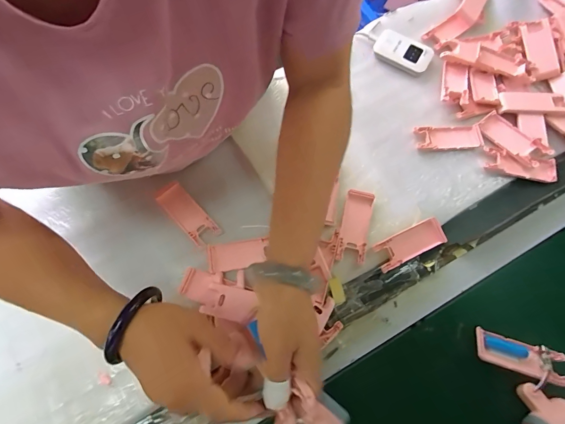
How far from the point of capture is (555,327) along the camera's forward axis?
2.080ft

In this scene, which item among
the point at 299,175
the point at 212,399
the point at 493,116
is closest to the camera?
the point at 212,399

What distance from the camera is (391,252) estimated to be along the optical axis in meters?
0.437

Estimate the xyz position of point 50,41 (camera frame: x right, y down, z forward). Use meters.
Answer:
(-0.133, -0.097, 0.185)

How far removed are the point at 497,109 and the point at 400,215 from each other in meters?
0.251

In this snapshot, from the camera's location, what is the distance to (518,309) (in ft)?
2.284

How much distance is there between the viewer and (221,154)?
1.621ft

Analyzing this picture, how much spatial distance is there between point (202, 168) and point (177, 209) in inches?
2.88

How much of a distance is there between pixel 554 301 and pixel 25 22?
2.807ft

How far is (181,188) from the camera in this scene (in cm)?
47.0

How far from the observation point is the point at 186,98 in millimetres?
272

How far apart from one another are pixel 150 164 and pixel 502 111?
53.1 centimetres

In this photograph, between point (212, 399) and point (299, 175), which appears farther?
point (299, 175)

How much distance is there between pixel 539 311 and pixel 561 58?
47.4 cm

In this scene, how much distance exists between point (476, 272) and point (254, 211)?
12.70 inches

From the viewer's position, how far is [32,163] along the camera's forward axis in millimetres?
231

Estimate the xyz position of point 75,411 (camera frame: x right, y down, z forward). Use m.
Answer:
(-0.239, 0.230, 0.374)

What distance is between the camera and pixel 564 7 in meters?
0.575

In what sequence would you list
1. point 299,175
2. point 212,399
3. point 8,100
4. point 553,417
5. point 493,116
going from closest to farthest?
point 8,100 < point 212,399 < point 299,175 < point 553,417 < point 493,116

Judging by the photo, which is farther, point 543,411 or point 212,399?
point 543,411

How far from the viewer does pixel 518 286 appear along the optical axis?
2.241ft

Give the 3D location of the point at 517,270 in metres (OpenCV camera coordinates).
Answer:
(0.490, 0.123, 0.675)

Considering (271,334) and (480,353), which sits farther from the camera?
(480,353)
